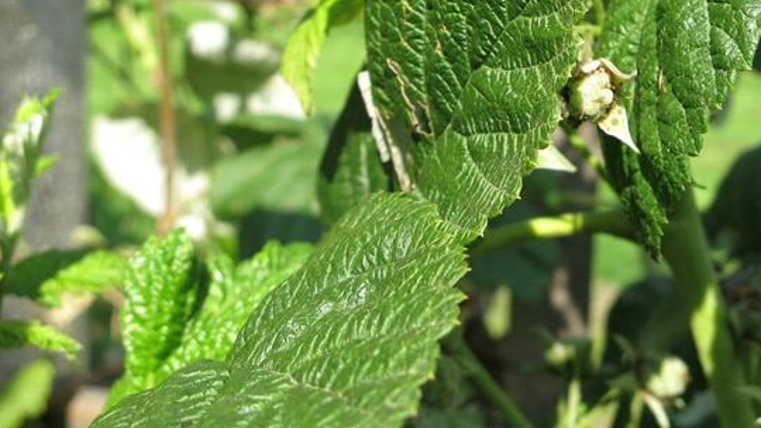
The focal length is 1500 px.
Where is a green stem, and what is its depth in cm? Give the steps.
Location: (554, 230)
Endpoints: (469, 248), (626, 218)
Span in the image = √((626 − 469)² + (248 − 218)²) = 160 px
True span ≈ 2.0 cm
Distance from the camera = focal length × true span / span in the image = 1500 × 2.0 / 160 = 18.8 cm
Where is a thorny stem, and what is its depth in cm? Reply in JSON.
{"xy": [165, 106], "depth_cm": 39.9}
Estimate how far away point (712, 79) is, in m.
0.16
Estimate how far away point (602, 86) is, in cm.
16.5
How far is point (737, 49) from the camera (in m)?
0.16
